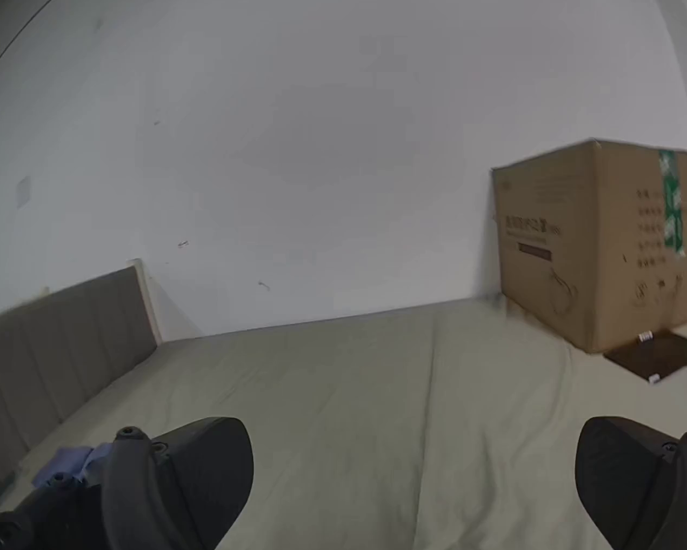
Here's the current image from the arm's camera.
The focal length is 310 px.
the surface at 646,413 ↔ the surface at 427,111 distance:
43.7 inches
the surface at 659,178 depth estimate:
16.2 inches
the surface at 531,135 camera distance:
37.9 inches
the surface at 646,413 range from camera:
11.6 inches
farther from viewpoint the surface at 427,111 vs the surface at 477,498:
The surface at 427,111
